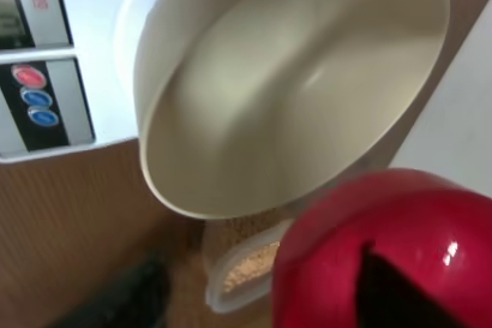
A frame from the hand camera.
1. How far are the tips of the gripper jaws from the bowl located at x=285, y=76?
Roughly 0.185 m.
